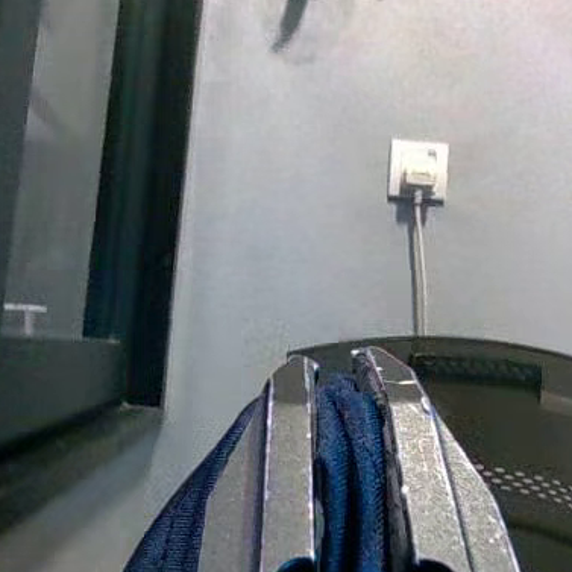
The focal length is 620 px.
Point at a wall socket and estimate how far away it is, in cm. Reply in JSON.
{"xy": [419, 169], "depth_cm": 91.5}
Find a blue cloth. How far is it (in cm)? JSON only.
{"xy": [346, 507], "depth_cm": 7.8}
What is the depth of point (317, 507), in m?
0.075
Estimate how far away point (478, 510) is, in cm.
7.5
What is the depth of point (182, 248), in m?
0.898
